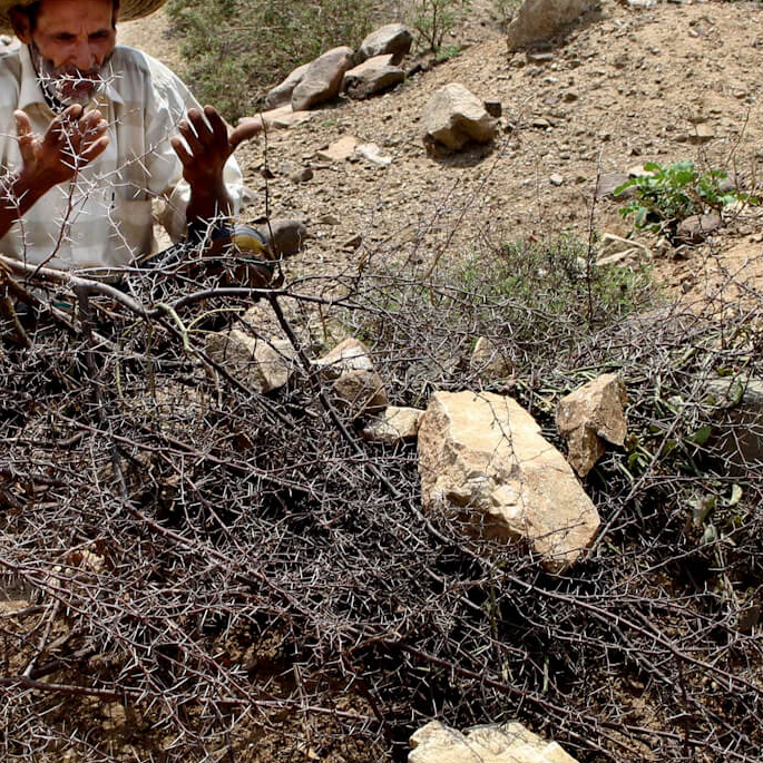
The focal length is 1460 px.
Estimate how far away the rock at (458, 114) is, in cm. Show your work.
Edges: (420, 122), (497, 122)
Actual size ≈ 27.9 cm
Size in the image = 497 - 420 = 77 px
Distance from the camera = focal length * actual size / size in the image = 1460 * 27.9 / 77 = 529.0 cm
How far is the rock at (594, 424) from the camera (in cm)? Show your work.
Edges: (585, 384), (585, 476)
Actual size ≈ 16.6 cm
Size in the image = 476 - 384 = 92 px
Distance from the camera = focal length * actual size / size in the image = 1460 * 16.6 / 92 = 263.4 cm
